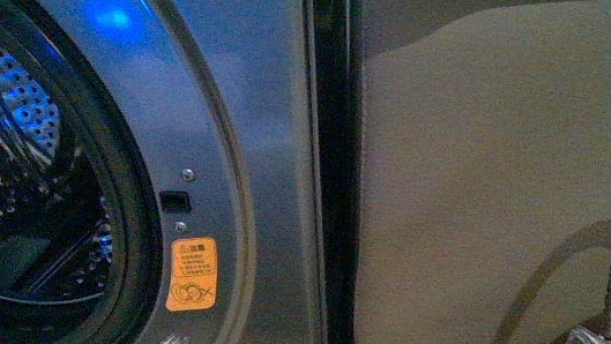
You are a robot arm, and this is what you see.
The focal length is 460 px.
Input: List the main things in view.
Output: Washing machine, warning sticker, grey panel
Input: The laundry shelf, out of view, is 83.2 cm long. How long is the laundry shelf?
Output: The laundry shelf is 83.2 cm long.
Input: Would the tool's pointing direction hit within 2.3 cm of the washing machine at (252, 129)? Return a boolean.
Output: false
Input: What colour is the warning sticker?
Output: The warning sticker is orange.
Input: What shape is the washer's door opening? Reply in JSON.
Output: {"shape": "round"}
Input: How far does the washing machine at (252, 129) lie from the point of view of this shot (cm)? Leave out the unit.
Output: 26.4
